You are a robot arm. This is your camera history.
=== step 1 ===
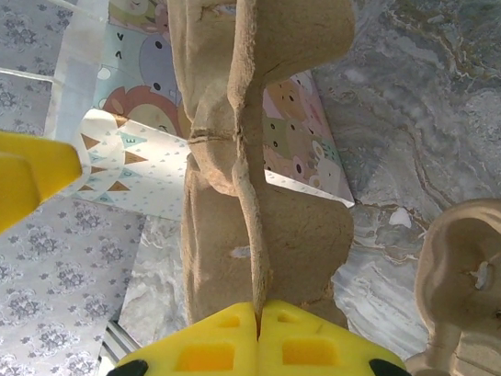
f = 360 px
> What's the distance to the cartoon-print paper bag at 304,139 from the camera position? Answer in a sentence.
Relative to the camera, the cartoon-print paper bag at 304,139 sits at a depth of 34.3 centimeters.
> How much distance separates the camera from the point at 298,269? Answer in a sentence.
Along the camera's viewing axis, the point at 298,269 is 10.5 centimeters out.
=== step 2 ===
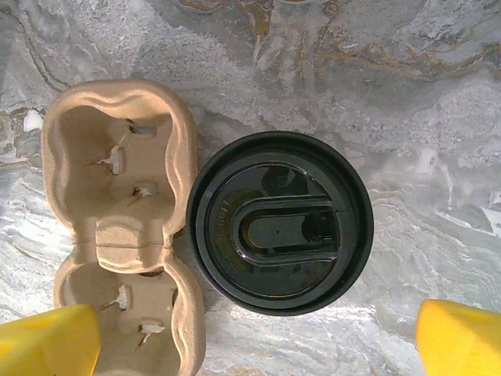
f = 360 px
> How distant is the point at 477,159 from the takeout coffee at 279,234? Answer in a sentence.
Going straight from the takeout coffee at 279,234 to the point at 477,159 covers 16.1 centimeters.
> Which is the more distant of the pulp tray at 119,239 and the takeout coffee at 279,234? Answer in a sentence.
Between the pulp tray at 119,239 and the takeout coffee at 279,234, the greater distance from the camera belongs to the pulp tray.
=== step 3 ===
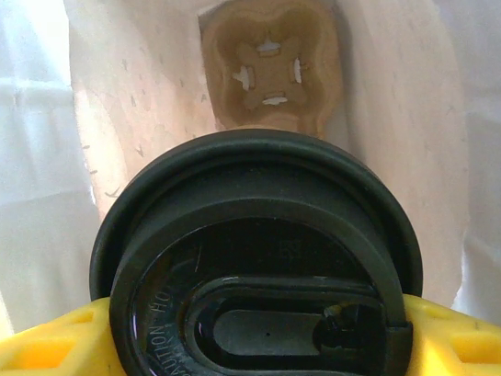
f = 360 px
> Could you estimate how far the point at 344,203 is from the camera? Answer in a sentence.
The distance from the camera to the point at 344,203 comes out to 8.1 centimeters.
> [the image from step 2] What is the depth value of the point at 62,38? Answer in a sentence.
In camera coordinates, the point at 62,38 has a depth of 28.0 centimeters.
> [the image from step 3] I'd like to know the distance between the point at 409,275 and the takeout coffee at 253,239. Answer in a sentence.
The direct distance between the point at 409,275 and the takeout coffee at 253,239 works out to 4.8 centimeters.
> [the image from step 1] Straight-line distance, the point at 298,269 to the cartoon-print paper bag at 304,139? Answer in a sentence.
The segment joining the point at 298,269 and the cartoon-print paper bag at 304,139 has a length of 25.1 centimeters.
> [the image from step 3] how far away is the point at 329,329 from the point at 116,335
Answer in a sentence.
The distance from the point at 116,335 to the point at 329,329 is 5.0 centimeters.
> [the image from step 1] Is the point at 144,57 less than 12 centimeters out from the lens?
no
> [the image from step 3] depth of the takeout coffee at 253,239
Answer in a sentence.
Along the camera's viewing axis, the takeout coffee at 253,239 is 7.7 centimeters out.
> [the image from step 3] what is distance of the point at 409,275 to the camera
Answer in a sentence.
The point at 409,275 has a depth from the camera of 9.6 centimeters.
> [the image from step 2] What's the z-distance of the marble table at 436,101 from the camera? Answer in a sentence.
Seen from the camera, the marble table at 436,101 lies at a depth of 23.3 centimeters.
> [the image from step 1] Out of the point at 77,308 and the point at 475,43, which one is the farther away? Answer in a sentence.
From the camera's viewpoint, the farther of the point at 77,308 and the point at 475,43 is the point at 77,308.
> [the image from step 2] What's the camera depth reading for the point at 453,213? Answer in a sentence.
In camera coordinates, the point at 453,213 has a depth of 23.9 centimeters.
